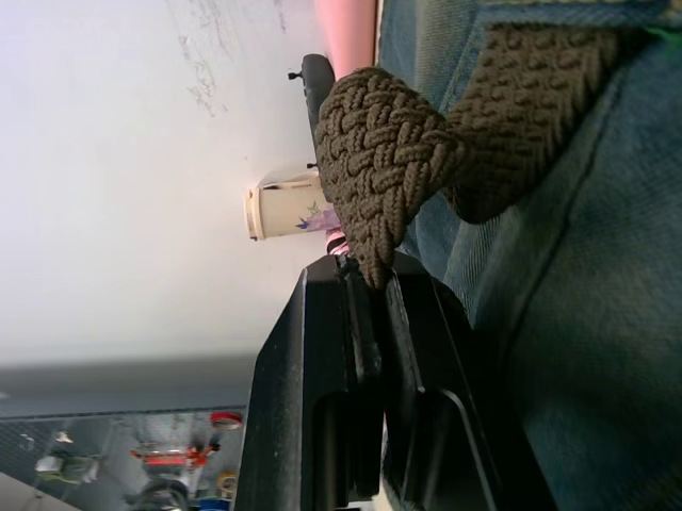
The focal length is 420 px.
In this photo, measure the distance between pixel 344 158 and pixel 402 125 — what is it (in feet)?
0.040

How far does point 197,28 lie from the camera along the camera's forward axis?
0.541 metres

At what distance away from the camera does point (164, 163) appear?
0.690 metres

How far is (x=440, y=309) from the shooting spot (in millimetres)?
67

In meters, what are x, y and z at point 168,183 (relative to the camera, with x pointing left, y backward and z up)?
(0.286, -0.720, 0.107)

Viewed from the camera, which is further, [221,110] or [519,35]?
[221,110]

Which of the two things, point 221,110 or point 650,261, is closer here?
point 650,261

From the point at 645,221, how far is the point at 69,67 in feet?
2.306

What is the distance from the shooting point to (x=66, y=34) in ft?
1.799

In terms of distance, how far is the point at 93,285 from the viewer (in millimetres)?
886

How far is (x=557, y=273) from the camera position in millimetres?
74

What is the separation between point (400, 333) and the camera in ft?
0.212

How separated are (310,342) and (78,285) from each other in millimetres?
985

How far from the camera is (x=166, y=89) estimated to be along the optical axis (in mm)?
600

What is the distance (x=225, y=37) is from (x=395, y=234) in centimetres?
57.0

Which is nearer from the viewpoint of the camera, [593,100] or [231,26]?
[593,100]

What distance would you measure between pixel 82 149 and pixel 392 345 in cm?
75.2

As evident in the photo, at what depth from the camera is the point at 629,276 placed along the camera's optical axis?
0.207 ft

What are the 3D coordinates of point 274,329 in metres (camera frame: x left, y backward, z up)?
(0.010, -0.069, -0.013)

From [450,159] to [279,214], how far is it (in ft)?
2.110

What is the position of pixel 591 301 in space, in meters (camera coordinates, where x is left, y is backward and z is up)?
(-0.042, -0.069, -0.009)
